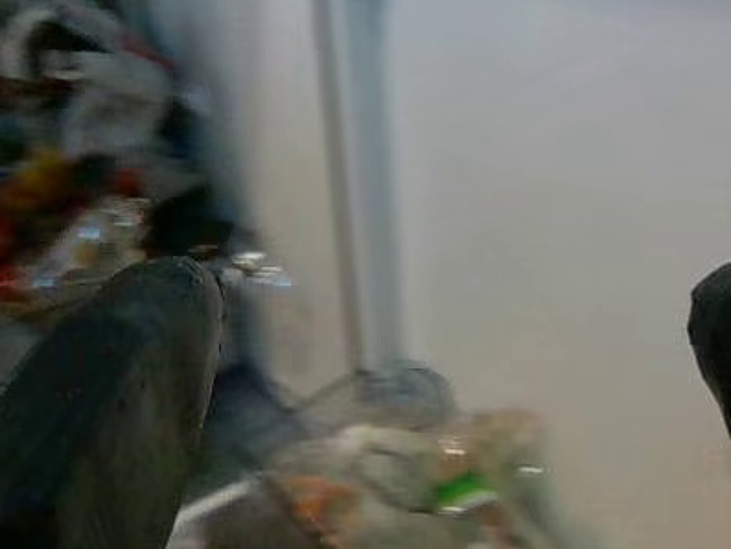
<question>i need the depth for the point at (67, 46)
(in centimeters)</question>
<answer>approx. 52.6 cm</answer>
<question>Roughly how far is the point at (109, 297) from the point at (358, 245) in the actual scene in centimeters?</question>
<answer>approx. 34.3 cm</answer>
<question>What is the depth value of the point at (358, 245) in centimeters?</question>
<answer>approx. 42.2 cm</answer>
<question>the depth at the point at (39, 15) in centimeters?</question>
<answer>approx. 50.8 cm</answer>
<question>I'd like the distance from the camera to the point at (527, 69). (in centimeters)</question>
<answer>approx. 29.2 cm</answer>
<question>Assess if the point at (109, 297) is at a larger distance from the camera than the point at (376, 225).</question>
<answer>no</answer>
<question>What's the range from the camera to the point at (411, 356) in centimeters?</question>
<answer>approx. 43.4 cm</answer>
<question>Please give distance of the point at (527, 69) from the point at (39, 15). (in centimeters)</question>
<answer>approx. 37.1 cm</answer>
